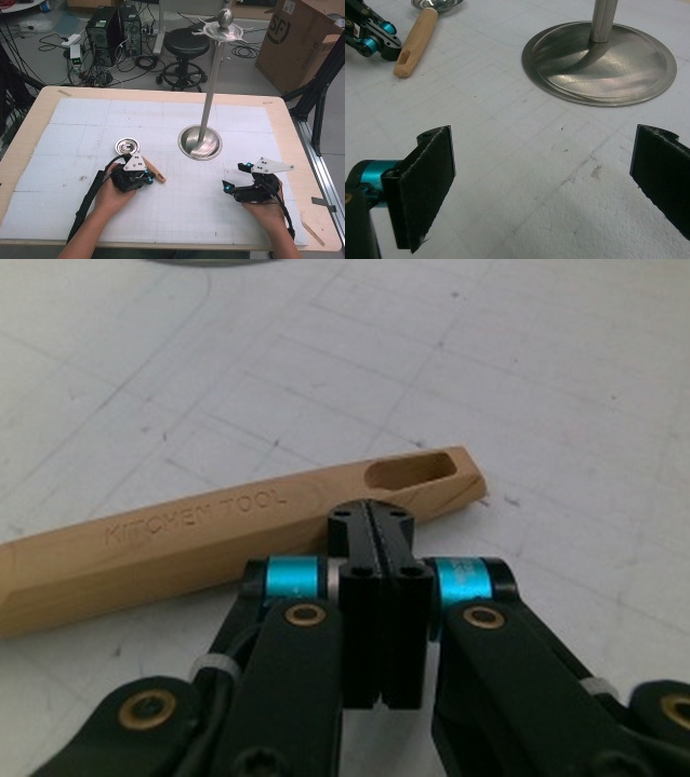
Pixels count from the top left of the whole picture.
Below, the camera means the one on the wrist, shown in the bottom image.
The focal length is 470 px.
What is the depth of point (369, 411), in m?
0.139
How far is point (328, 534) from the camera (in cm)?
9.3
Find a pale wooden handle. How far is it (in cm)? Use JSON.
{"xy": [188, 544], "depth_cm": 10.1}
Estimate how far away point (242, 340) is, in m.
0.156
